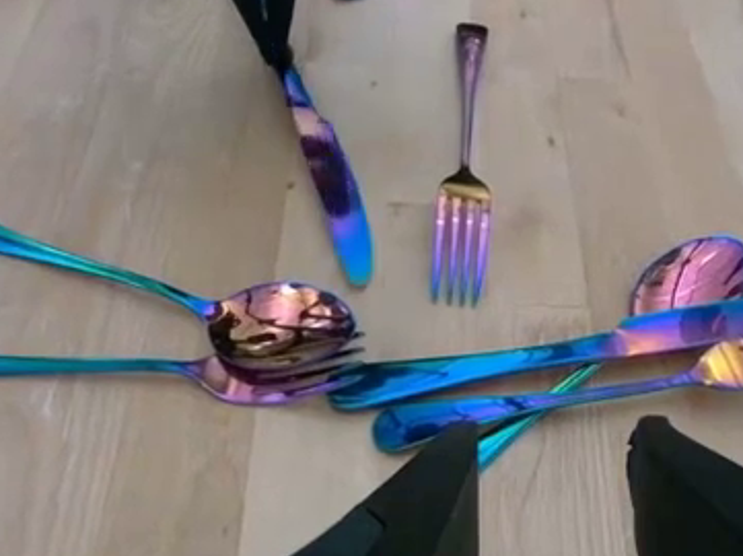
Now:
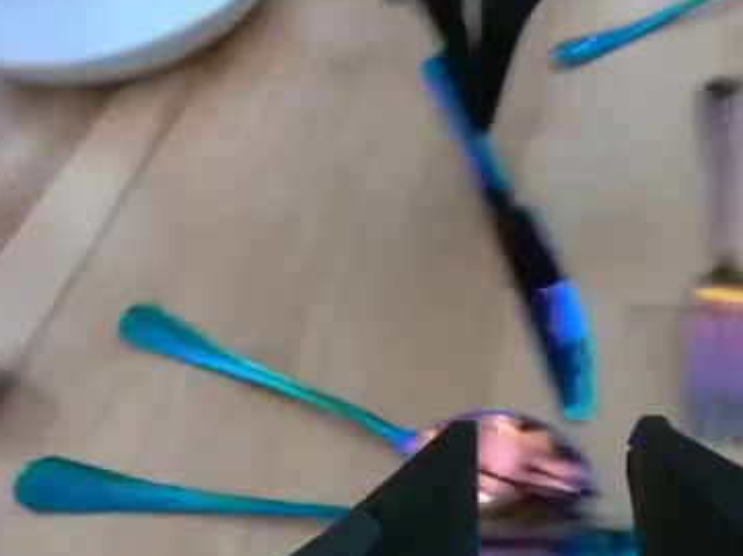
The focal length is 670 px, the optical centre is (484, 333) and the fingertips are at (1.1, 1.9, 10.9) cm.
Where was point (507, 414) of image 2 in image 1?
[293, 284]
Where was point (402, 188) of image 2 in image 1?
[192, 95]
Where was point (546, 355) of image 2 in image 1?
[329, 239]
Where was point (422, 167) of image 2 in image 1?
[212, 79]
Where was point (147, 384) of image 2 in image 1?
out of view
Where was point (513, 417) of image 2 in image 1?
[297, 285]
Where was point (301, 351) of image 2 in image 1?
[99, 237]
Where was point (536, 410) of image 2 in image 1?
[317, 280]
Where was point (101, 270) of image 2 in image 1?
out of view
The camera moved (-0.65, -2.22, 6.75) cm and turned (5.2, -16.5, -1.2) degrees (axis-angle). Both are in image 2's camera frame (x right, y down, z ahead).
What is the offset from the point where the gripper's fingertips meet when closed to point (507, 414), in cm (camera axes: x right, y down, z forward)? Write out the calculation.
In image 1: (293, 284)
Lens distortion: small
Without the rotation = (293, 284) rotated by (-5.2, 16.5, 1.2) degrees = (492, 344)
Parallax in y = 344 − 414 = -70 px
Pixels from centre = 344 − 333 = 11 px
Depth = (focal length × move down − pixels from centre × move ahead) ÷ parallax = (670 × (-2.22) − 11 × 6.75) ÷ (-70) = (-1487.4 − 74.25) ÷ (-70) = -1561.65 ÷ (-70) = 22.3 cm
Right of the camera = (x − centre x) × depth ÷ focal length = (507 − 484) × 22.3 ÷ 670 = 0.8 cm
Down from the camera = (y − centre y) × depth ÷ focal length = (414 − 333) × 22.3 ÷ 670 = 2.7 cm
From the fingertips = (right, down, depth) − fingertips = (0.8, 2.7, 22.3) − (1.1, 1.9, 10.9) = (-0.3, 0.8, 11.4) cm
Is that point where the fingertips would close? no
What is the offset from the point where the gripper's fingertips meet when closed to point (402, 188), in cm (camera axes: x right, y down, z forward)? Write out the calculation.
In image 1: (192, 95)
Lens distortion: small, but the point shifts too little to triangulate reliably
Estimated depth ≈ 30.5 cm
Right of the camera = (x − centre x) × depth ÷ focal length = (402 − 484) × 30.5 ÷ 670 = -3.7 cm
Down from the camera = (y − centre y) × depth ÷ focal length = (188 − 333) × 30.5 ÷ 670 = -6.6 cm
From the fingertips = (right, down, depth) − fingertips = (-3.7, -6.6, 30.5) − (1.1, 1.9, 10.9) = (-4.8, -8.5, 19.6) cm
Is that point where the fingertips would close? no
